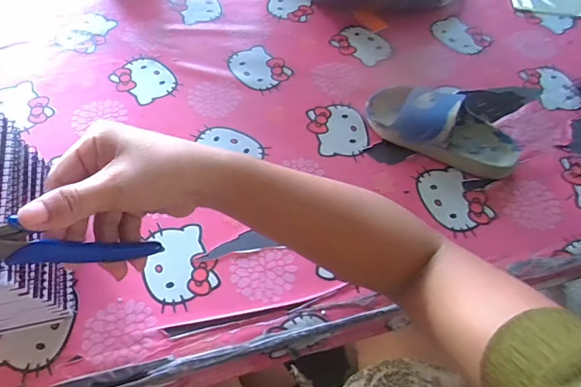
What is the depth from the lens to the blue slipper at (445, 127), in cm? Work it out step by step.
Opposite edges: (371, 128), (515, 141)
Physical size across the view ~ 17.2 cm
Apparent size = sqrt((515 - 371)**2 + (141 - 128)**2) = 145 px
Focal length ~ 400 px
Depth = focal length * physical size / apparent size = 400 * 17.2 / 145 = 47.4 cm
